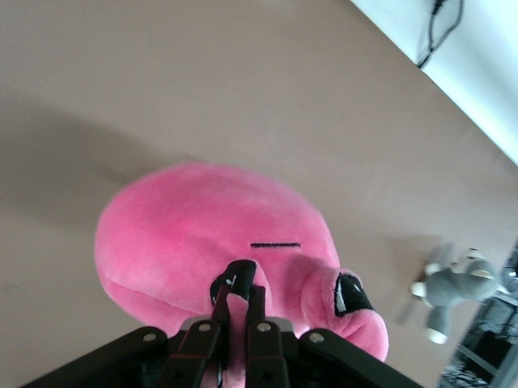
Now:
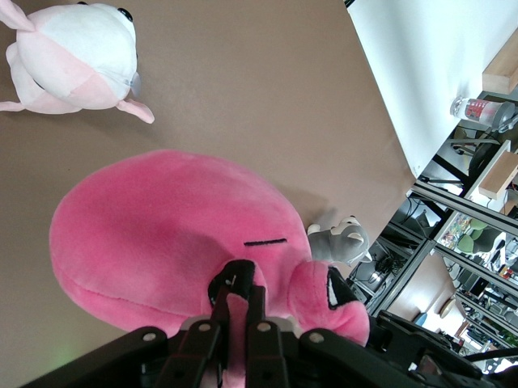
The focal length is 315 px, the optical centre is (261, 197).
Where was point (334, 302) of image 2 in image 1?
moved
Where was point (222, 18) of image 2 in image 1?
[315, 128]
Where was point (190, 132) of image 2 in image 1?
hidden
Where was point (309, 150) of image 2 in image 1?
[412, 200]
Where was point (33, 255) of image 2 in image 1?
hidden
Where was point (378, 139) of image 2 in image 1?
[482, 164]
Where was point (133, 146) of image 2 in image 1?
hidden
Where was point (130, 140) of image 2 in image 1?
hidden
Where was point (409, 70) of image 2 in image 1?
[503, 89]
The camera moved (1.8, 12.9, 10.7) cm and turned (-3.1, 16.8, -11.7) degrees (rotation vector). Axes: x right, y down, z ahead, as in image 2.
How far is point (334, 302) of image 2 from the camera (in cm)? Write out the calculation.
In image 1: it moved, so can't triangulate
Depth ≈ 16.2 cm
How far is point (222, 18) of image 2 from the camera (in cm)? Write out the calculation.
In image 1: (315, 128)
Lens distortion: small
Without the rotation = (315, 128) rotated by (3.1, -16.8, 11.7) degrees = (237, 114)
Shift in y = 114 - 18 = 96 px
Pixels from centre = 114 - 197 = -83 px
Depth = (focal length · move down - pixels from centre · move ahead) / shift = (315 · 12.9 - (-83) · 10.7) / 96 = (4063.5 - (-888.1)) / 96 = 4951.6 / 96 = 51.6 cm
